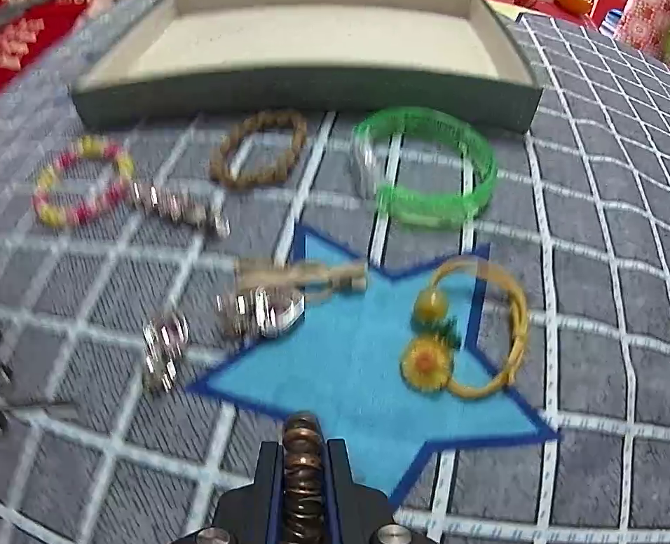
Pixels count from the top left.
Query: What is the true 3D distance from the spot at x=298, y=24 to the spot at x=354, y=23?
A. 4.7 cm
B. 2.3 cm
Result: A.
Query: What is the true 3D distance from the spot at x=228, y=404 to the spot at x=545, y=165?
A. 21.0 cm
B. 45.3 cm
C. 97.9 cm
Result: A.
Query: What is the true 3D distance from the spot at x=152, y=444 to the spot at x=486, y=269?
A. 30.9 cm
B. 15.1 cm
C. 7.4 cm
Result: B.
